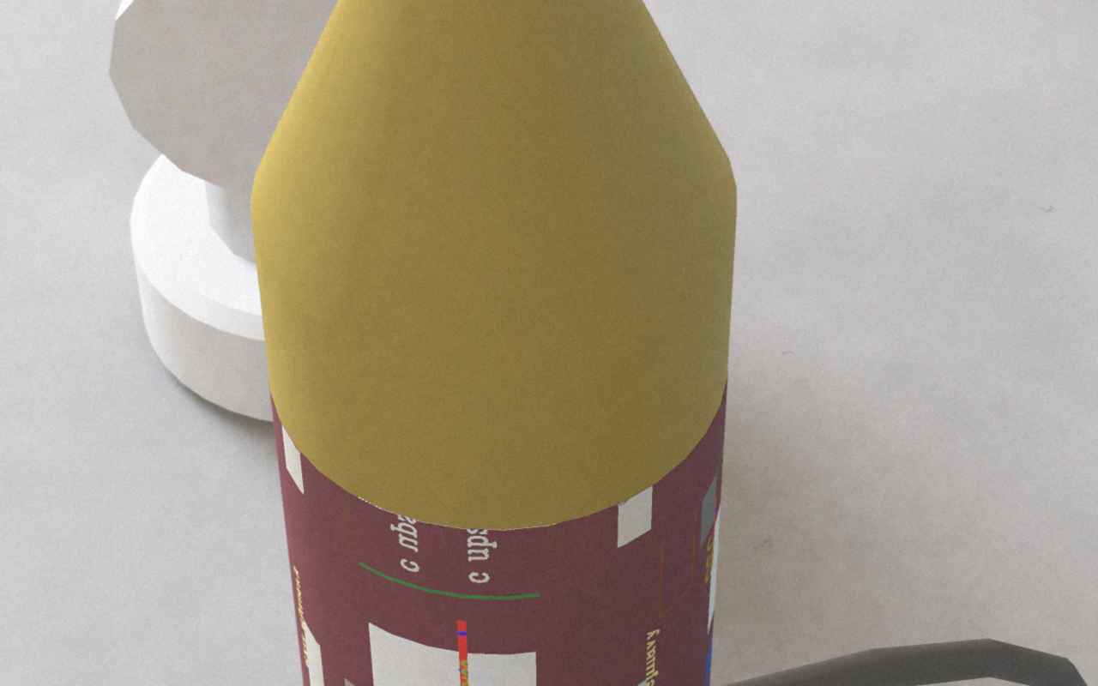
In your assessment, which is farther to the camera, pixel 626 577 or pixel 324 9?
pixel 324 9

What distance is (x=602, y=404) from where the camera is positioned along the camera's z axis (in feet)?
1.354

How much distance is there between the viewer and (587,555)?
436mm

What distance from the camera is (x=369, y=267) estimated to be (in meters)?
0.401

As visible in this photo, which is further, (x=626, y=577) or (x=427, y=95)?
(x=626, y=577)

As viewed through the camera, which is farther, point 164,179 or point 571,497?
point 164,179

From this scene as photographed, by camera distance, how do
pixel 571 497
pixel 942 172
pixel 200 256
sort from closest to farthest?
pixel 571 497 < pixel 200 256 < pixel 942 172

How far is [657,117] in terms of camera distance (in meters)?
0.402

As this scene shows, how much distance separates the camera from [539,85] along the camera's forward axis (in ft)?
1.268

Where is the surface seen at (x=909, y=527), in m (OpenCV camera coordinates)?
(0.082, 0.042, 0.624)

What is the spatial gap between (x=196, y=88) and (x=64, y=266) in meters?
0.119

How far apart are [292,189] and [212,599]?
0.219 metres

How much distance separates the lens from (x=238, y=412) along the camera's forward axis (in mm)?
645

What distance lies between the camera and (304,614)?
1.564ft

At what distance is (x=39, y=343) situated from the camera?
2.190 ft

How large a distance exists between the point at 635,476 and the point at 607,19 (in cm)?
7.7

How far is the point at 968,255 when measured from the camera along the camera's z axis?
687 mm

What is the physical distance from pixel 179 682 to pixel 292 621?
0.029 m

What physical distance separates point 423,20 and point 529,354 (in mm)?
52

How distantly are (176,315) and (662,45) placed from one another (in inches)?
9.88

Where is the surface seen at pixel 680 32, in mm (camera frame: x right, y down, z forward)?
(36, -85, 750)

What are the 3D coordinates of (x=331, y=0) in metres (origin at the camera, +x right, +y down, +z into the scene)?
(-0.044, -0.070, 0.561)

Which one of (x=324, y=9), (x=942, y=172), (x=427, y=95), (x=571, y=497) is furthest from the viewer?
(x=942, y=172)
